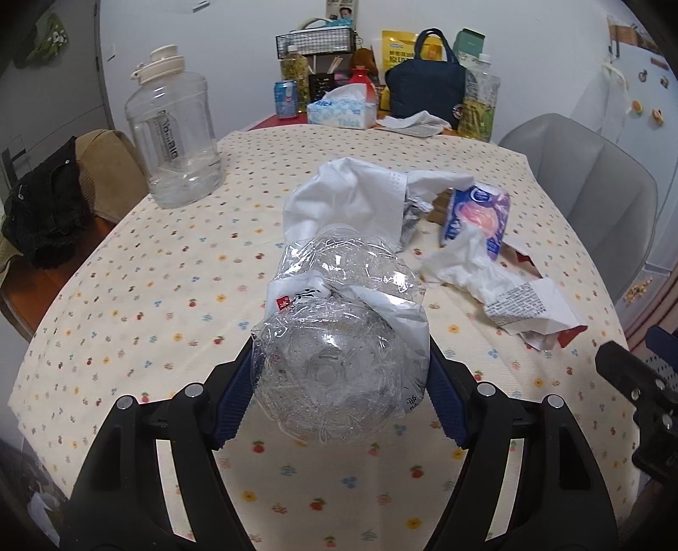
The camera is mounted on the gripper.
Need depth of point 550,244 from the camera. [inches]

About 9 inches.

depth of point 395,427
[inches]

About 5 inches.

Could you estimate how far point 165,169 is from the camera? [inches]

About 11 inches.

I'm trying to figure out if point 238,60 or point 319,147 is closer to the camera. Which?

Point 319,147.

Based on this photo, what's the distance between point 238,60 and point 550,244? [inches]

About 46 inches.

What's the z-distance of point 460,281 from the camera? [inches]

About 7 inches.

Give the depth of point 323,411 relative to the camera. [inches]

About 3 inches.

